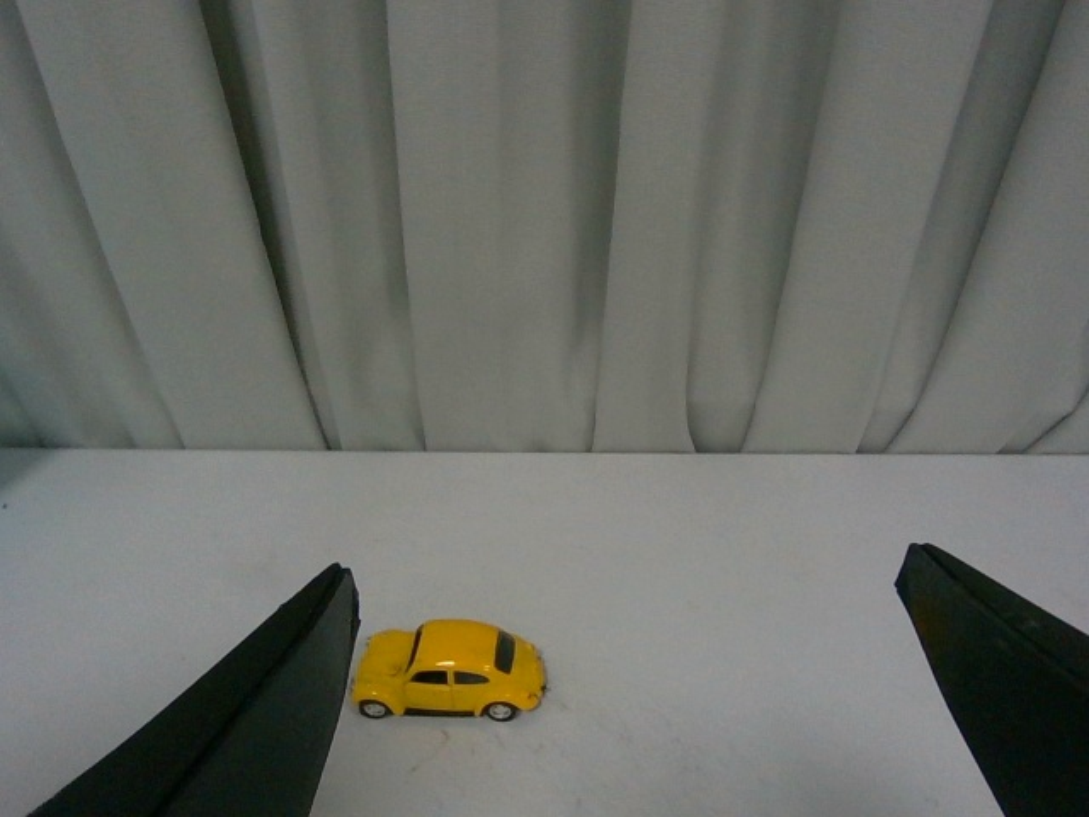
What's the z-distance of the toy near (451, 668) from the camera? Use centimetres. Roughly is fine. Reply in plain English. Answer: The camera is separated from the toy near (451, 668) by 36 cm.
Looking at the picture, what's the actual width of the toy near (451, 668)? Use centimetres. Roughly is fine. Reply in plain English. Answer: The toy near (451, 668) is approximately 5 cm in width.
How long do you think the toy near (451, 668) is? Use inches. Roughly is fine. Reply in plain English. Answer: The length of the toy near (451, 668) is about 4 in.
